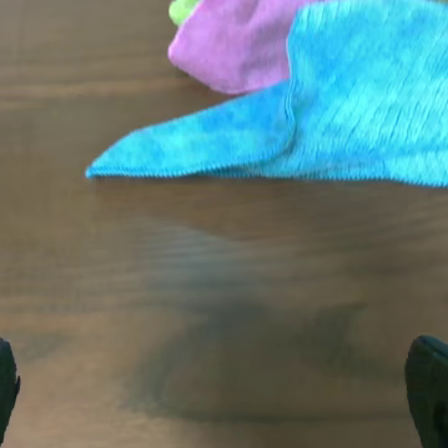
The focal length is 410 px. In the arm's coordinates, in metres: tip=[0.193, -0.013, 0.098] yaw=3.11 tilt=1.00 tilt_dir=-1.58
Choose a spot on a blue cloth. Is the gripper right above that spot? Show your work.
Blue cloth: pixel (428, 92)
Where the gripper would land: (215, 424)
Error right in the picture ≈ 0.143 m
Error up in the picture ≈ 0.194 m
Picture right, in the arm's axes = (cos(yaw), sin(yaw)) = (cos(3.11), sin(3.11)) = (-1.000, 0.032)
Picture up, in the arm's axes = (-sin(yaw), cos(yaw)) = (-0.032, -1.000)
Move = error right × picture right + error up × picture up = 0.143 × (-1.000, 0.032) + 0.194 × (-0.032, -1.000) = (-0.149, -0.189) m
Goal = tip + move = (0.193, -0.013) + (-0.149, -0.189) = (0.044, -0.202) m
Distance to move = √((-0.149)² + (-0.189)²) = 0.241 m
Lined up (within 0.02 m)? 0.241 ≥ 0.02, so no
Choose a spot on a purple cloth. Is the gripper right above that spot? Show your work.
Purple cloth: pixel (228, 43)
Where the gripper would land: (215, 424)
Error right in the picture ≈ 0.013 m
Error up in the picture ≈ 0.237 m
Picture right, in the arm's axes = (cos(yaw), sin(yaw)) = (cos(3.11), sin(3.11)) = (-1.000, 0.032)
Picture up, in the arm's axes = (-sin(yaw), cos(yaw)) = (-0.032, -1.000)
Move = error right × picture right + error up × picture up = 0.013 × (-1.000, 0.032) + 0.237 × (-0.032, -1.000) = (-0.021, -0.237) m
Goal = tip + move = (0.193, -0.013) + (-0.021, -0.237) = (0.172, -0.250) m
Distance to move = √((-0.021)² + (-0.237)²) = 0.238 m
Lined up (within 0.02 m)? 0.238 ≥ 0.02, so no
